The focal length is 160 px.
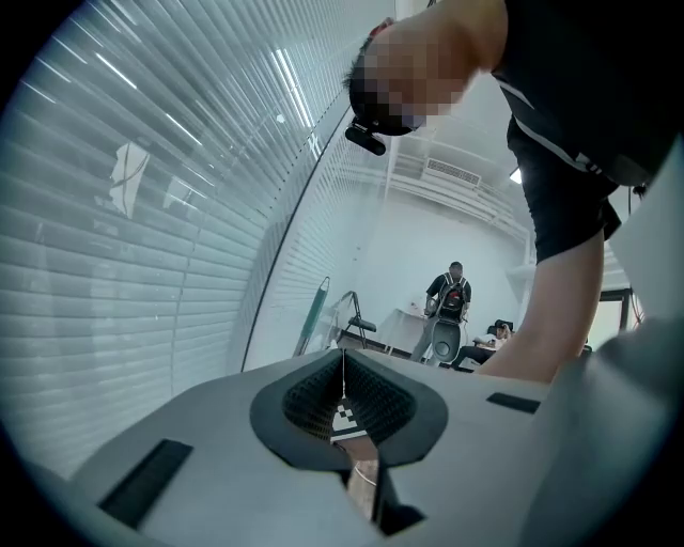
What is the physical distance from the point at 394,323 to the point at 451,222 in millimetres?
2102

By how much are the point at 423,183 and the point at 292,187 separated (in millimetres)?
2731

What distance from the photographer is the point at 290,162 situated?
0.942ft

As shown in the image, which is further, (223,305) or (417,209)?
(417,209)

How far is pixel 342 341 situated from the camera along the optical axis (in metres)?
2.432

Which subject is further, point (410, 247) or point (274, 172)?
point (410, 247)

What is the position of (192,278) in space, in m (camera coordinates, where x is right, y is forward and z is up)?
(-0.217, 0.185, -0.008)

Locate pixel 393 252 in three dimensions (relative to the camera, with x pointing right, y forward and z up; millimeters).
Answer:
(859, 2587, 331)

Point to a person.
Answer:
(449, 298)

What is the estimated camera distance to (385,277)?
2551 millimetres

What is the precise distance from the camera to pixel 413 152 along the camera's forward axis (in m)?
2.270

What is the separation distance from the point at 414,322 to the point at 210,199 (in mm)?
2797

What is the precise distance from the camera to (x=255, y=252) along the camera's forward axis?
0.300 meters

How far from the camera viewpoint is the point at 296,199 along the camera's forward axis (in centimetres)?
36.0

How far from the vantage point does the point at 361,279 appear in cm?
256.3

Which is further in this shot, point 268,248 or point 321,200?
point 321,200

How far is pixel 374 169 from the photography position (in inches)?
41.40

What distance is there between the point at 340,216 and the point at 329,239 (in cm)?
12.6
